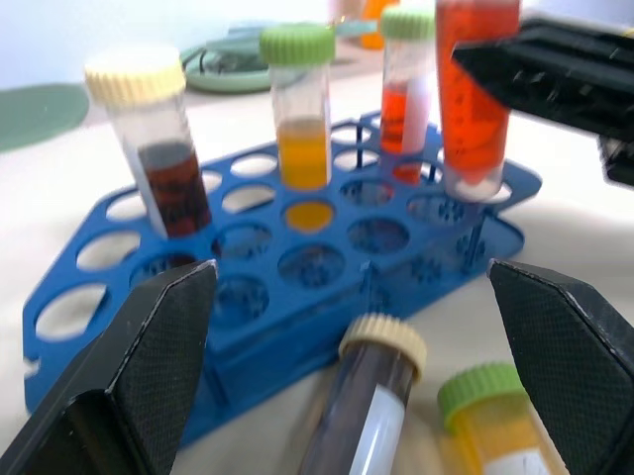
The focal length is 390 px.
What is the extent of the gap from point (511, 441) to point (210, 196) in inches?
6.77

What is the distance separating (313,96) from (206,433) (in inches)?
6.02

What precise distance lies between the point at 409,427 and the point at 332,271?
0.225 feet

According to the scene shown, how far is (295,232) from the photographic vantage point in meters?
0.185

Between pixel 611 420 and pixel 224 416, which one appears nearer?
pixel 611 420

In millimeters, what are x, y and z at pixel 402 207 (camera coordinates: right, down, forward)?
(43, -16, 197)

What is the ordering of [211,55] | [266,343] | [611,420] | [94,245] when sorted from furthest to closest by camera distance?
[211,55]
[94,245]
[266,343]
[611,420]

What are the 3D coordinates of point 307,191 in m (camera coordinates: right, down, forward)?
(-0.006, -0.026, 0.212)

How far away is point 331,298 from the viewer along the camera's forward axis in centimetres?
15.5

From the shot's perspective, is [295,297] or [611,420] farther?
[295,297]

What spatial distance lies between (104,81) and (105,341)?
11.2 centimetres

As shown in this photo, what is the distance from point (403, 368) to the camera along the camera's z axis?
0.146m

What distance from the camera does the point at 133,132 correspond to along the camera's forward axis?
151mm

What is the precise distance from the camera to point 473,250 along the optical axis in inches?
8.15

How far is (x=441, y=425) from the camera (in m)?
0.150

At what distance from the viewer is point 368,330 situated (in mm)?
153

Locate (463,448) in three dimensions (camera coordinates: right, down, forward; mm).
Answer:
(51, 74, 136)

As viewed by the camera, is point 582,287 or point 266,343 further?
point 266,343

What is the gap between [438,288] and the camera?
0.664 ft

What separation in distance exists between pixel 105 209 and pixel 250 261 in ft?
0.312

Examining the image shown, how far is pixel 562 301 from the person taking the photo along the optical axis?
0.072 meters

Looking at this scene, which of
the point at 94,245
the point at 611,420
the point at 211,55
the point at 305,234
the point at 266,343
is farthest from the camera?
the point at 211,55
